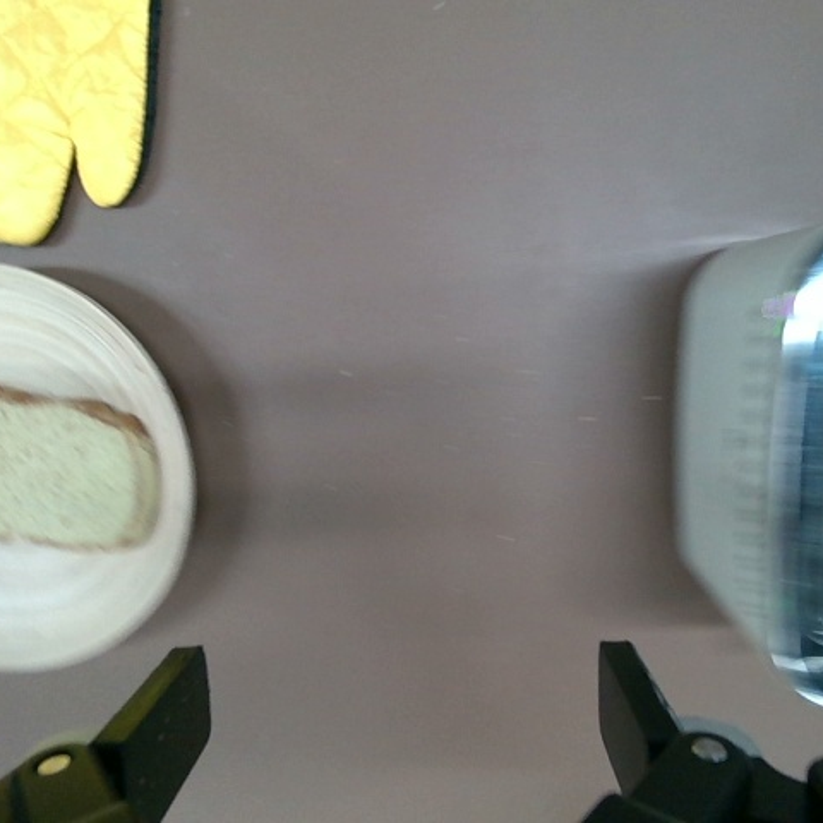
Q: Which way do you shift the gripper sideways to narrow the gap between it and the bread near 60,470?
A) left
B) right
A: A)
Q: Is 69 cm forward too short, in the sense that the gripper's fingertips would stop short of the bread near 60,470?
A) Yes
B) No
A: B)
